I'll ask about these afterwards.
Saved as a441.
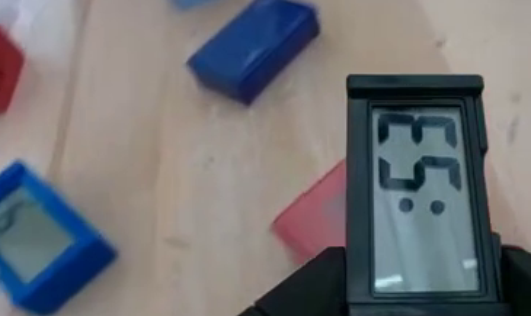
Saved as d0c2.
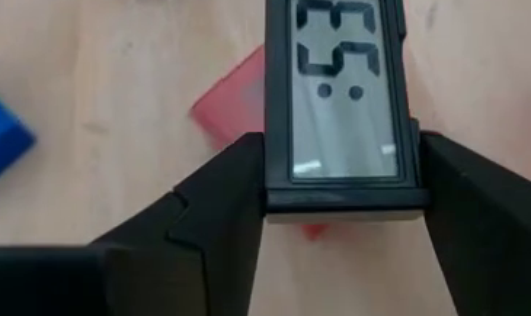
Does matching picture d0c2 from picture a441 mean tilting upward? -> no
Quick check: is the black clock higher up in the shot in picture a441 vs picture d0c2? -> no
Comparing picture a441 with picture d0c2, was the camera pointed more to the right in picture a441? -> no
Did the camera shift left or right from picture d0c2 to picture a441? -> left
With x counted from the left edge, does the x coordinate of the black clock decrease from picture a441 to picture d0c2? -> yes
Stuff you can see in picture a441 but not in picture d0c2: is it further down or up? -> up
